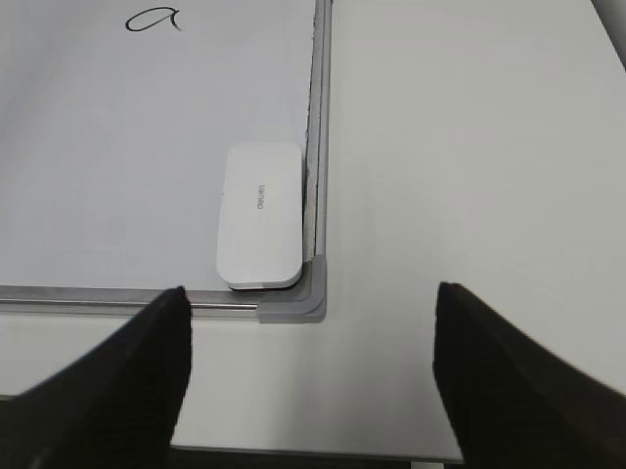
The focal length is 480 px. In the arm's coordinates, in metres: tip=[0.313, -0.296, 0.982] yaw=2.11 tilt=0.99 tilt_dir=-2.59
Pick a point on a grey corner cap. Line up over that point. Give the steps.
Grey corner cap: pixel (298, 305)
Spot straight below the gripper: (310, 439)
Gap right in the image: about -0.007 m
Gap up in the image: about 0.086 m
Image right, in the arm's axes = (cos(yaw), sin(yaw)) = (cos(2.11), sin(2.11)) = (-0.513, 0.858)
Image up, in the arm's axes = (-sin(yaw), cos(yaw)) = (-0.858, -0.513)
Move = gap right * image right + gap up * image up = -0.007 * (-0.513, 0.858) + 0.086 * (-0.858, -0.513) = (-0.070, -0.050) m
Target = tip + move = (0.313, -0.296) + (-0.070, -0.050) = (0.243, -0.346) m
Length of the move = sqrt((-0.070)^2 + (-0.050)^2) = 0.086 m
Lined up before moving (within 0.02 m)? 0.086 >= 0.02, so no
